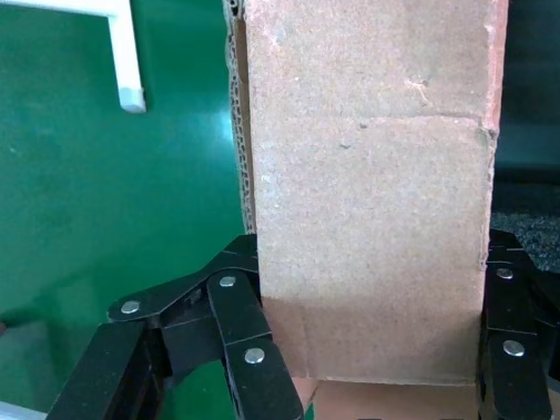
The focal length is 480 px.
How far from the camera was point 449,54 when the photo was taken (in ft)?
0.322

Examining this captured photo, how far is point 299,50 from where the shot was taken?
106mm

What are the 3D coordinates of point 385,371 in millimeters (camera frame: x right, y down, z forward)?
(27, 42, 122)

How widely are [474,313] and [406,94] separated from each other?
0.055m

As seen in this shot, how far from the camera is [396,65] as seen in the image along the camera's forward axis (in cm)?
10.2

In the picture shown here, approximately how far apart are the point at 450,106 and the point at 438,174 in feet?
0.050

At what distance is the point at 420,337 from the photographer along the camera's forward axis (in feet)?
0.383

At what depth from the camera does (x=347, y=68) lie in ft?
0.342

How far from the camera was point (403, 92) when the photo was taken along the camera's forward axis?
10.3 centimetres

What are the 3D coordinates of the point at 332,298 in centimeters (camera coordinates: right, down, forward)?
(1.3, 2.2, 12.0)

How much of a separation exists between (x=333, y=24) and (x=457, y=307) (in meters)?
0.072

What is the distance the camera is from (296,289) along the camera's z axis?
0.121 metres

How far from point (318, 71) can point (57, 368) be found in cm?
201.0

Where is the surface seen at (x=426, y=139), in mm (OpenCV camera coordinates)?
(33, -16, 104)

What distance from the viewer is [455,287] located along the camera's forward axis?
0.111 m

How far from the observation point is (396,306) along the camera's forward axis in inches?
4.57

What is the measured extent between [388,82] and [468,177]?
28 mm

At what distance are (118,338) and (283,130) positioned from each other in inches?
2.31
